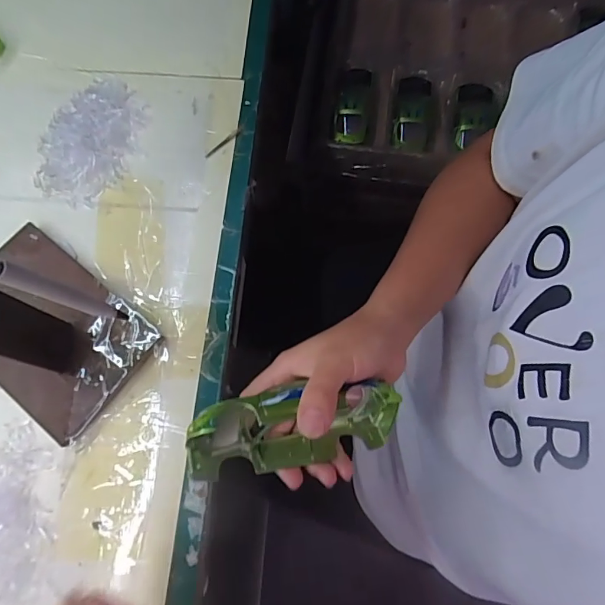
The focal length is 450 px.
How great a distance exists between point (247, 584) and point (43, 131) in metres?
0.74

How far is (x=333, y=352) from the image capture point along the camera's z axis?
0.27 m

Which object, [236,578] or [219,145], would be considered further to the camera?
[236,578]

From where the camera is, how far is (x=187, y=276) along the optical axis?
0.36m

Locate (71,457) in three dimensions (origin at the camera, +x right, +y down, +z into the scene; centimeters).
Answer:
(-16.2, 10.9, 31.8)

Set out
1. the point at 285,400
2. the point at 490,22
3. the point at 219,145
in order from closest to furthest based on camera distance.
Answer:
the point at 285,400
the point at 219,145
the point at 490,22

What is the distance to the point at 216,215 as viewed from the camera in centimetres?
37.2

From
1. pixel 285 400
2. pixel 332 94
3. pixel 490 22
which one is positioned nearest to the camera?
pixel 285 400

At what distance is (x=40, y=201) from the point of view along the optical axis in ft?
1.23

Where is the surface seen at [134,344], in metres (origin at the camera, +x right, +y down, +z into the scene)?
(-0.123, 0.031, 0.331)

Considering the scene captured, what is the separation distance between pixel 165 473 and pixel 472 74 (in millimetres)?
626

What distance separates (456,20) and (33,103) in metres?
0.58

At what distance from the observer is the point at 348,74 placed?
619 millimetres

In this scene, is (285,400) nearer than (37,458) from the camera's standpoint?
Yes

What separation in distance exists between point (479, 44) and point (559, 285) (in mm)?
539

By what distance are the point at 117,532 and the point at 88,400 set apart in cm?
9.1

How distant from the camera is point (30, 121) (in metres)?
0.40

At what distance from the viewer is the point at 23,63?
41.8 centimetres

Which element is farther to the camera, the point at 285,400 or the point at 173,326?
the point at 173,326

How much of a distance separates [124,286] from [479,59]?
57.6 centimetres

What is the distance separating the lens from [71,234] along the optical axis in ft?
1.21

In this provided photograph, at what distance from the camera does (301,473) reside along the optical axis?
0.29m

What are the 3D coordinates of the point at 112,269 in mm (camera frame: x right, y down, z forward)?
(-151, -27, 361)
